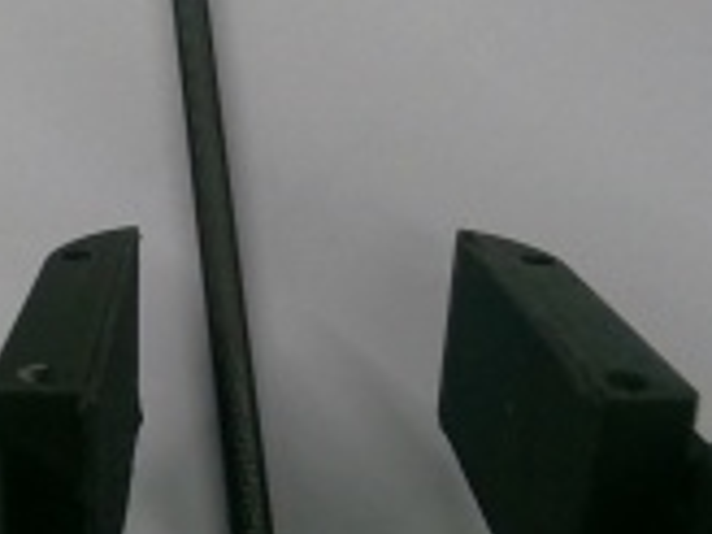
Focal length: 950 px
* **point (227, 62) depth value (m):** 0.14
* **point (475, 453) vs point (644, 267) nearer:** point (475, 453)
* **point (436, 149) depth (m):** 0.14
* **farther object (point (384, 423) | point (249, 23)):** point (249, 23)
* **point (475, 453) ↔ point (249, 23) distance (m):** 0.08
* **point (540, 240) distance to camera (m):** 0.14
